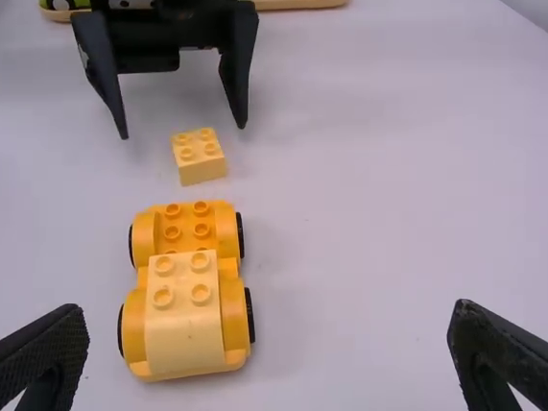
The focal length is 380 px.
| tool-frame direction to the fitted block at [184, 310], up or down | down |
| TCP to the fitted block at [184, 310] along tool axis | 51 millimetres |
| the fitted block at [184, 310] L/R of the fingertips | left |
